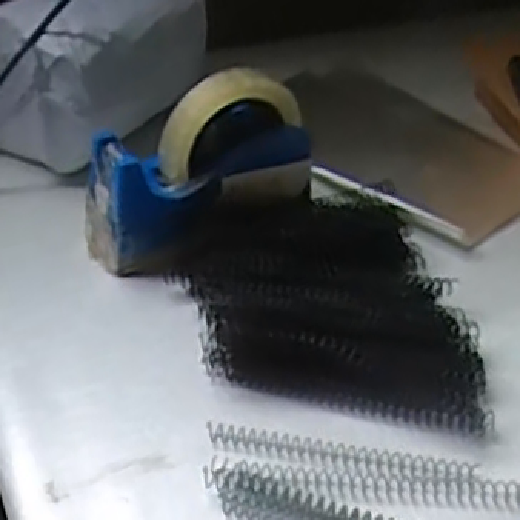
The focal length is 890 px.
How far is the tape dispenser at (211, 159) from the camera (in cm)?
62.0
